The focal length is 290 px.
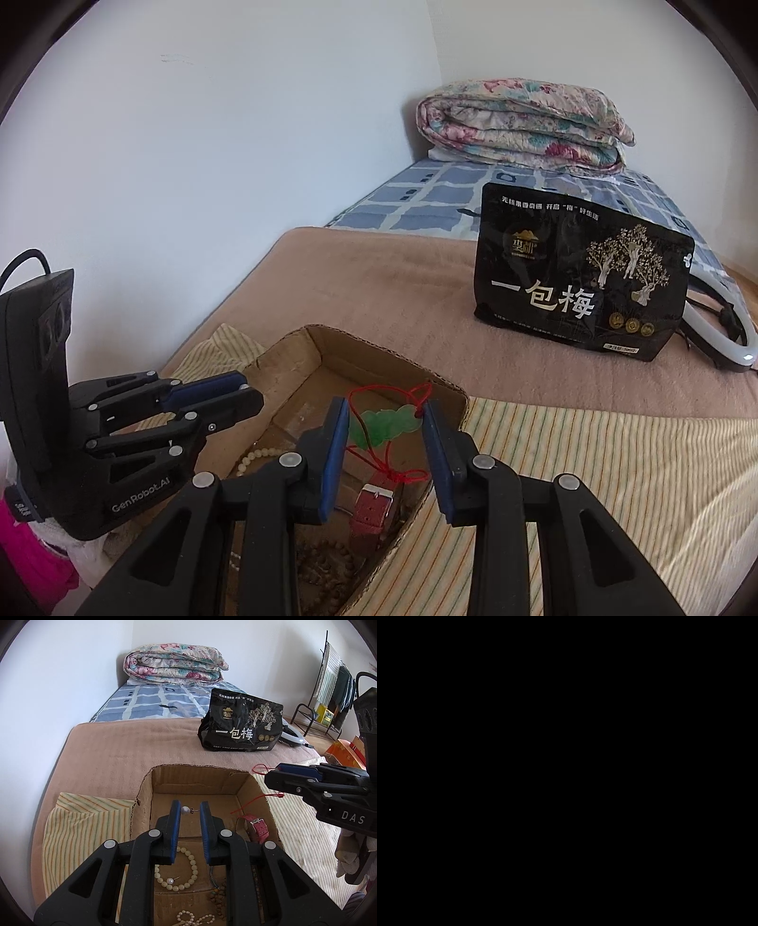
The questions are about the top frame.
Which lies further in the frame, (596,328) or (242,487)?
(596,328)

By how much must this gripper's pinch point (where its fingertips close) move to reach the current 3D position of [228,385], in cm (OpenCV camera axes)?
(-10.0, 0.0, 4.0)

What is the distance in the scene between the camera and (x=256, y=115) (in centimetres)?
38.1

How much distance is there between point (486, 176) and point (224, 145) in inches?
26.48

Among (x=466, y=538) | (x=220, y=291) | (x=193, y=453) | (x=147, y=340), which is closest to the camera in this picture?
(x=193, y=453)

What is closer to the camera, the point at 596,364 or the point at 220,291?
the point at 596,364

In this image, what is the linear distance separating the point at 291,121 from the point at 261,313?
1.309ft

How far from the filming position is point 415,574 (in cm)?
15.1

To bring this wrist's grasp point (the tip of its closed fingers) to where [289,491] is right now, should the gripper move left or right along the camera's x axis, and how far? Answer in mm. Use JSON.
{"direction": "left", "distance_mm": 26}

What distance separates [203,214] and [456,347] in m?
0.416

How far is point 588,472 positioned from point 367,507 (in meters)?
0.179

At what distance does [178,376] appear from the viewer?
12.82 inches

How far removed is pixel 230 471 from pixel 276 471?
8.29 inches

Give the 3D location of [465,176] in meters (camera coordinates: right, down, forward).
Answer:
(0.243, -0.434, 0.728)

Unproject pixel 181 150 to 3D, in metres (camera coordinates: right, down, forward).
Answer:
(-0.295, -0.264, 0.295)

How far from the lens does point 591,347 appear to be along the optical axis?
0.258 meters

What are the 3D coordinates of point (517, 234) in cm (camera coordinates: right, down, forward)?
(13.0, -8.9, 24.5)

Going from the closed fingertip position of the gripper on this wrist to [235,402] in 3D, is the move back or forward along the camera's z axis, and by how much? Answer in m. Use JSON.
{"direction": "forward", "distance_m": 0.023}

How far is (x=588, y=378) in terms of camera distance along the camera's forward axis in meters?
0.236

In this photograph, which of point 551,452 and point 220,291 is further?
point 220,291

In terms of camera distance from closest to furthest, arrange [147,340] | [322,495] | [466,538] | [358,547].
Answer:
[322,495] → [358,547] → [466,538] → [147,340]

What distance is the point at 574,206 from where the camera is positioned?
204 mm

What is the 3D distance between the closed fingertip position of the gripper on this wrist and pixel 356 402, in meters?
0.136

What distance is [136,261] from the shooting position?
0.294 metres

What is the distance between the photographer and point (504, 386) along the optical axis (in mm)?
252

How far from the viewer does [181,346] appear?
38.7 cm

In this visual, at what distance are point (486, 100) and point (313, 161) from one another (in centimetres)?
59.7
